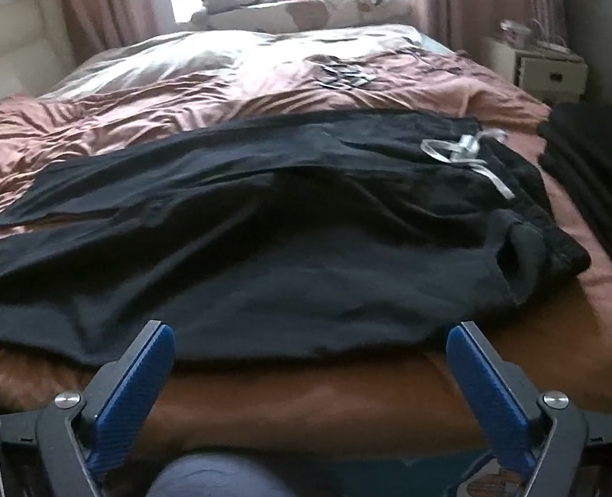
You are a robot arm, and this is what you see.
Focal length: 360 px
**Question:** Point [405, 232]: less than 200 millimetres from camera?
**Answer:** no

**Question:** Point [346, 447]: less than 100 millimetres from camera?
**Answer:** no

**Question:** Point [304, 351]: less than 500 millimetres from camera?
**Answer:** yes

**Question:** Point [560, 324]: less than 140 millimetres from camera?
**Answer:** no

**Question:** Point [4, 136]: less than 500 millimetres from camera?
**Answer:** no

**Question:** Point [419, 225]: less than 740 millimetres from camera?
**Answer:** yes

